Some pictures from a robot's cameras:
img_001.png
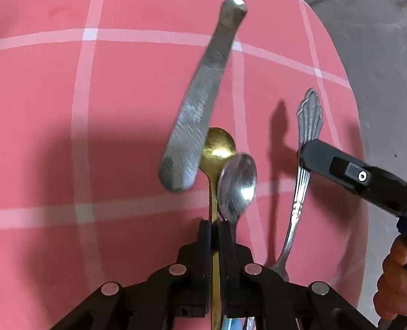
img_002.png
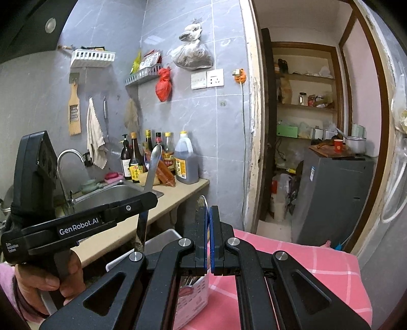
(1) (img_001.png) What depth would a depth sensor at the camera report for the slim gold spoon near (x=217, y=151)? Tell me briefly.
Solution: The depth is 0.128 metres.
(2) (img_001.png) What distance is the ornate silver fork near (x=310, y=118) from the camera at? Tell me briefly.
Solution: The camera is 0.121 metres from the ornate silver fork near (x=310, y=118).
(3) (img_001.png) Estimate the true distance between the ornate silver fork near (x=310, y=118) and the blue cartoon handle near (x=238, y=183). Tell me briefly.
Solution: Close to 0.060 metres.
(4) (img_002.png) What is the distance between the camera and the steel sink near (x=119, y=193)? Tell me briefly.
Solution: The depth is 0.772 metres.
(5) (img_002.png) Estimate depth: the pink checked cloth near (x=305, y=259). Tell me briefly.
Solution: 0.269 metres or so.
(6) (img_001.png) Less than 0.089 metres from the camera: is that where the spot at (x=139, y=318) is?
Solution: yes
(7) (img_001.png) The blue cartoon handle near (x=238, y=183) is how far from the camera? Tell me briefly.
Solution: Its depth is about 0.127 metres.
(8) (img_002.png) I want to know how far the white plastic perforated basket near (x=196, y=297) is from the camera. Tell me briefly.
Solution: Roughly 0.171 metres from the viewpoint.
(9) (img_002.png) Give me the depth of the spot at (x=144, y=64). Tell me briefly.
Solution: 0.673 metres from the camera.
